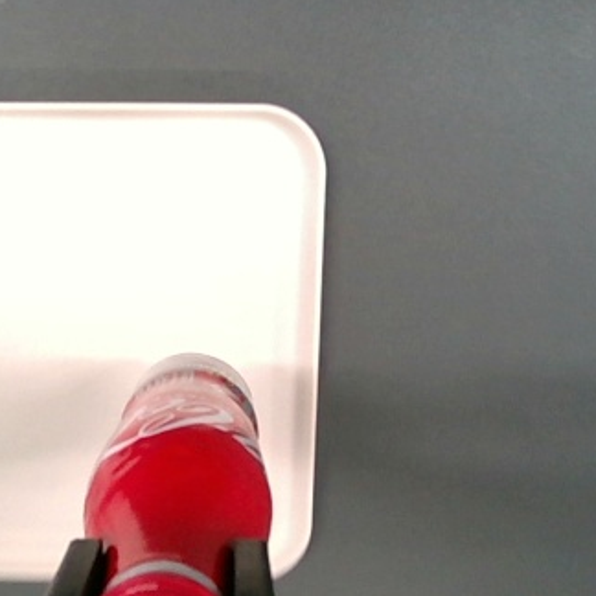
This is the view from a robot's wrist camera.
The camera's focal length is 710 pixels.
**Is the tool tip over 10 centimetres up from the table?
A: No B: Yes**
B

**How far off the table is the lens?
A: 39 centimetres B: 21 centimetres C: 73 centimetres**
A

